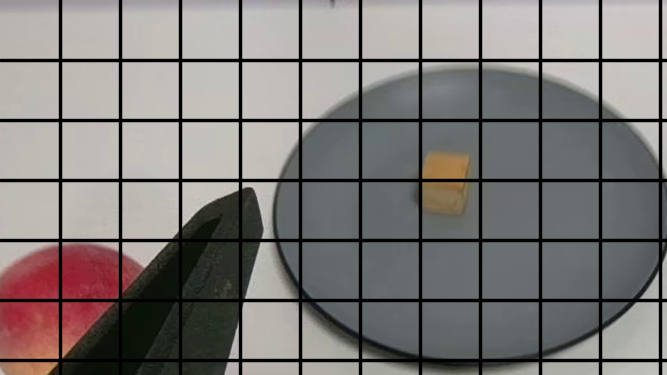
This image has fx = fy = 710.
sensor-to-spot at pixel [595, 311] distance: 14 inches
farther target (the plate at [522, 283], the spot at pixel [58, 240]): The spot at pixel [58, 240]
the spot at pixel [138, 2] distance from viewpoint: 25 inches
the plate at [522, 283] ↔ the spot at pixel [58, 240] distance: 11 inches
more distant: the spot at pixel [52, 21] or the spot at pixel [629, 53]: The spot at pixel [52, 21]
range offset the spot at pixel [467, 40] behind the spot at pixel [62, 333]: 9 inches
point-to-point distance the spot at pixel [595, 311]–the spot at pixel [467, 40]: 11 inches
